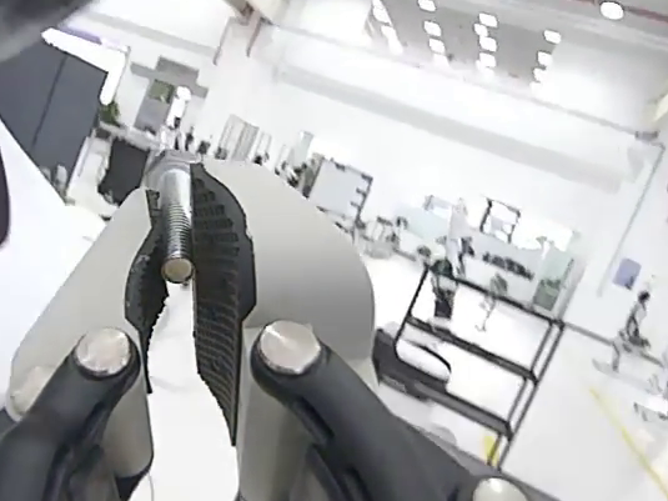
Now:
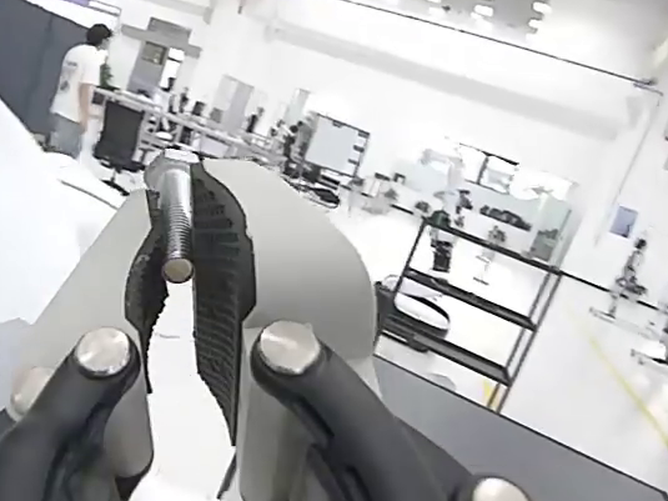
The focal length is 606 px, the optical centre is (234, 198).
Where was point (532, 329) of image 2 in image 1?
[534, 381]
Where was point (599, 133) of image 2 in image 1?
[602, 184]
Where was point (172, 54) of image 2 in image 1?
[180, 93]
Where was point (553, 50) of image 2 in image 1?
[556, 101]
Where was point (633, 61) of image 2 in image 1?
[635, 114]
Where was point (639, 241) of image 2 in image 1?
[643, 294]
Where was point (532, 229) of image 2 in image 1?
[534, 278]
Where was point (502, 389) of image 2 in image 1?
[503, 442]
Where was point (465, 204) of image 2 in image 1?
[467, 251]
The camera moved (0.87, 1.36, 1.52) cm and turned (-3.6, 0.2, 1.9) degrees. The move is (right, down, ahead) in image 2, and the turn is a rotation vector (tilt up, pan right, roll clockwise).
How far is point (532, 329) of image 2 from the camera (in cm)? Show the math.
Match in image 1: (534, 381)
Lens distortion: too large to triangulate
Estimated depth ≈ 332.2 cm
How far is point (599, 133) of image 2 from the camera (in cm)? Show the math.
Match in image 1: (602, 184)
Lens distortion: too large to triangulate
Estimated depth ≈ 690.0 cm
